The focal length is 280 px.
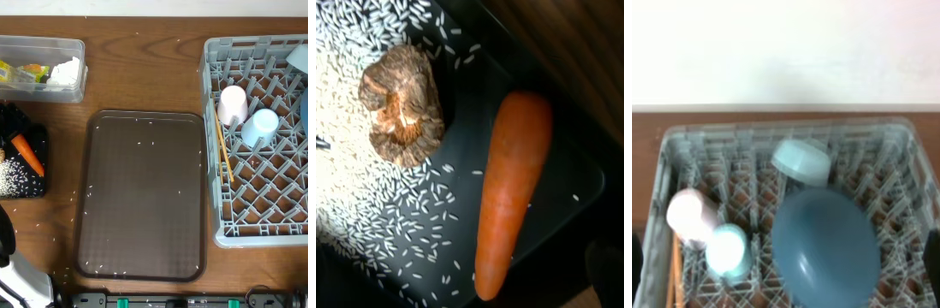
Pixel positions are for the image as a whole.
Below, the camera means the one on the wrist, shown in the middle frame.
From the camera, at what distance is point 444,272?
0.645 feet

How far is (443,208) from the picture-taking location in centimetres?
18.3

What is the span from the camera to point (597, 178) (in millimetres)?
177

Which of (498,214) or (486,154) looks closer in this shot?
(498,214)

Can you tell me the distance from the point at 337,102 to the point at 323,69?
20mm

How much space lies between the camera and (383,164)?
0.17 meters

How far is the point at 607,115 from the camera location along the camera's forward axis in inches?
6.65

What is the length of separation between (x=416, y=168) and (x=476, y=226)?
0.184 feet

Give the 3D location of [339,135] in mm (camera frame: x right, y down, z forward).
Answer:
(-82, -12, 170)

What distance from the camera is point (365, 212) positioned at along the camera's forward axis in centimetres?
18.4

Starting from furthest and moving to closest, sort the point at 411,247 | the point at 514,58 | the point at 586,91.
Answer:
the point at 411,247 → the point at 586,91 → the point at 514,58

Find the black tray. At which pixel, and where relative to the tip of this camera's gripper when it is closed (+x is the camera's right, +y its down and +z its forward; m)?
(556, 197), offset (0.061, -0.006, 0.086)

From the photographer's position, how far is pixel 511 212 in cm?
15.1

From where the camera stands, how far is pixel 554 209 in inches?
7.22

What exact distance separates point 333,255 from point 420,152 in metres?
0.11

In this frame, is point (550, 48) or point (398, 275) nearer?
point (550, 48)

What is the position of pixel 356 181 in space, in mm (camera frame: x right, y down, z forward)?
(-75, 18, 178)

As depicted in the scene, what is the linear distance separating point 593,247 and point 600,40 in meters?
0.12
